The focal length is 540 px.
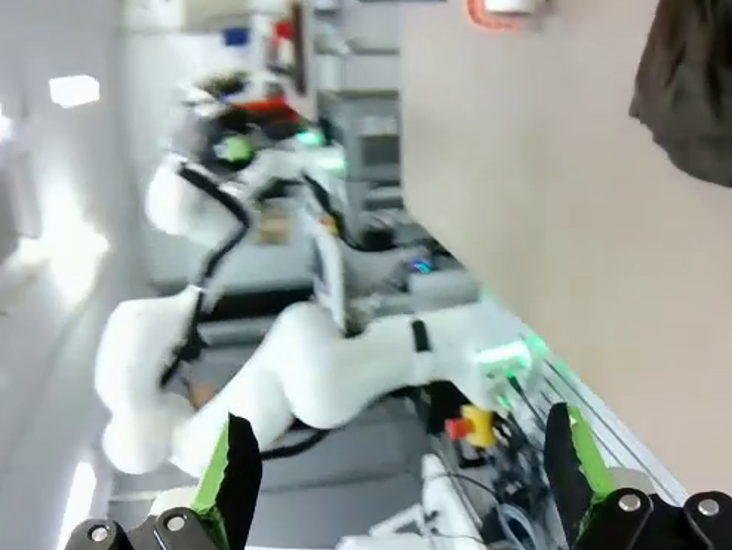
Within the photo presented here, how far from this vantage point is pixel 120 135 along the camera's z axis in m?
4.859

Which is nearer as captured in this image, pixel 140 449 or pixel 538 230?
pixel 538 230

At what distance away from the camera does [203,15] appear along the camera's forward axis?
4920mm

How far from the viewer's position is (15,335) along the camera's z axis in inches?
96.07

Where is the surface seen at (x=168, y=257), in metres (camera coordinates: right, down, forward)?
(-2.306, -0.199, 6.025)

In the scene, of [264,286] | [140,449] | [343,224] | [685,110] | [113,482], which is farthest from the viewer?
[264,286]

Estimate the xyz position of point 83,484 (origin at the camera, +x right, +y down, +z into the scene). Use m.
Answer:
(-1.798, 1.333, 2.944)

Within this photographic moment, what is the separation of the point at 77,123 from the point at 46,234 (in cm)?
114.8

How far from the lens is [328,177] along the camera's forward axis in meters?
2.232

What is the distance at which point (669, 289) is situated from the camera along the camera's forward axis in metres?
0.338

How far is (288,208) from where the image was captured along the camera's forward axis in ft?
10.270

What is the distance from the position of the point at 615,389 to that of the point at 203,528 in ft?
1.294

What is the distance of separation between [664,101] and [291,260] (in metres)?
6.054

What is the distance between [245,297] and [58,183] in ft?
10.928

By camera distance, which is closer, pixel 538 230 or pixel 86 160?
pixel 538 230

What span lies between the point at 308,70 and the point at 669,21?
6.244 ft

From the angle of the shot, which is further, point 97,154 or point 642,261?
point 97,154

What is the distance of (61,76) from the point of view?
3.300 m

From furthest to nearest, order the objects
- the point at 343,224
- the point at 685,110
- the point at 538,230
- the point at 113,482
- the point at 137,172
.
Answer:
the point at 137,172
the point at 113,482
the point at 343,224
the point at 538,230
the point at 685,110

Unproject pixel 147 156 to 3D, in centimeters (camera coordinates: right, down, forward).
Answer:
(-228.9, -122.6, 525.3)

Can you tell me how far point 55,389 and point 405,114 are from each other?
9.521 ft

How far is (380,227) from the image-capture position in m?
2.303

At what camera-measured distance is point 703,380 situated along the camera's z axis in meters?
0.308
